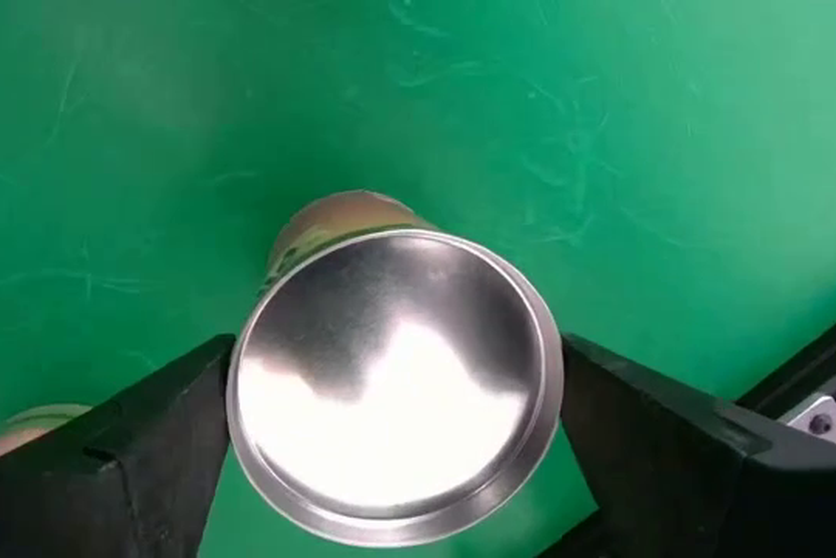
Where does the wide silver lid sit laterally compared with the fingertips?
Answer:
3 millimetres to the left
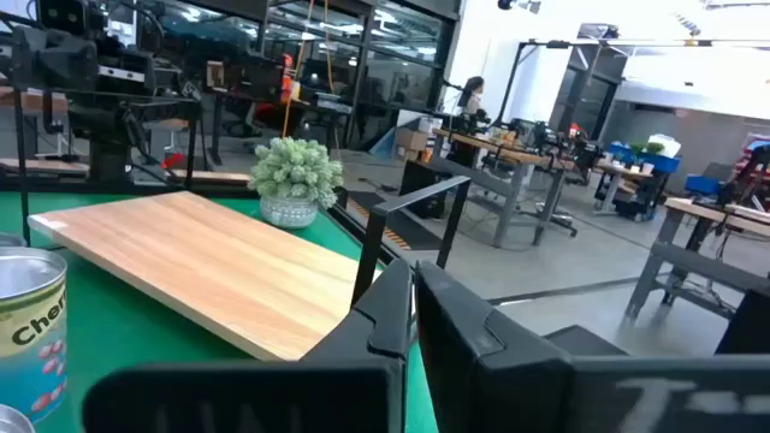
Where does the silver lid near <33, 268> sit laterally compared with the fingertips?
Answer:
225 millimetres to the left
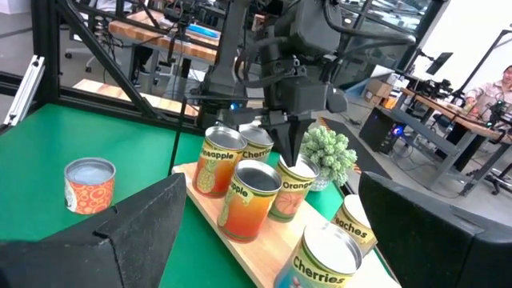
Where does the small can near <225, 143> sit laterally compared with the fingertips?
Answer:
55 millimetres to the left
